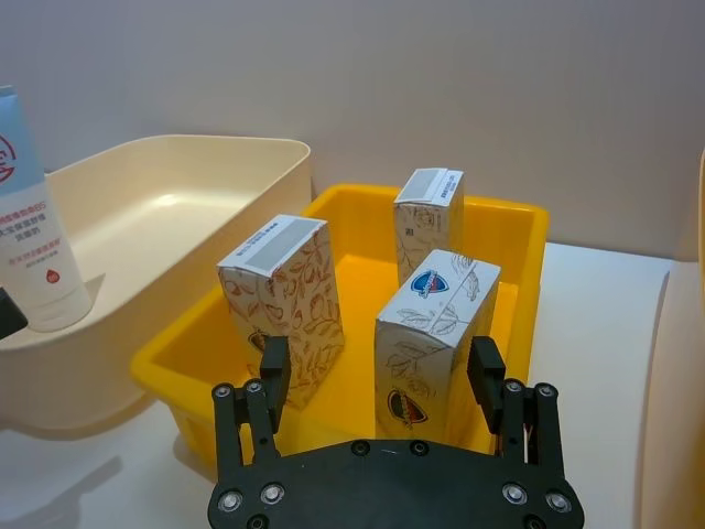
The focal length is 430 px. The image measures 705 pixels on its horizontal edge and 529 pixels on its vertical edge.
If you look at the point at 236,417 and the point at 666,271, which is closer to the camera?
the point at 236,417

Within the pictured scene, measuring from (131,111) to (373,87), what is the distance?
1.115 feet

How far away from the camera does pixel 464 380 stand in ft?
0.622

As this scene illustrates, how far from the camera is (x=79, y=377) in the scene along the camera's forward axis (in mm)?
235

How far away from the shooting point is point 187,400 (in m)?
0.188

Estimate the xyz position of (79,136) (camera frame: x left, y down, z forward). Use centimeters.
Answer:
(39.9, -18.6, 62.2)

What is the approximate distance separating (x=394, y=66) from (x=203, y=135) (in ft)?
0.853

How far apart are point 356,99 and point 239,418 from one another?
355 mm

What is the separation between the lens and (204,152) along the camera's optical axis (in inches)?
20.24

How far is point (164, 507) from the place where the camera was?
22.0cm

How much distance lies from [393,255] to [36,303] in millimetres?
287

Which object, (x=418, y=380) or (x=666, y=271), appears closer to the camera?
(x=418, y=380)

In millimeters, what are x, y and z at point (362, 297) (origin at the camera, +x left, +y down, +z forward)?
(-7, 27, 357)

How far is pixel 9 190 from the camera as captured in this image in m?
0.299

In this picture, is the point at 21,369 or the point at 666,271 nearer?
the point at 21,369

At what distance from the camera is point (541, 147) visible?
1.248ft

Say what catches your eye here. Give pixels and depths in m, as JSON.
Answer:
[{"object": "yellow tray", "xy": [176, 345], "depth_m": 0.225}, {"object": "pale-blue tube", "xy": [28, 237], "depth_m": 0.310}, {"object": "cream bin", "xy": [187, 166], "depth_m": 0.529}, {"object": "leaf-print carton", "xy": [282, 292], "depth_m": 0.220}, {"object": "blue-badge carton", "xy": [435, 320], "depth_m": 0.171}]

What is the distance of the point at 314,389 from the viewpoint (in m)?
0.271
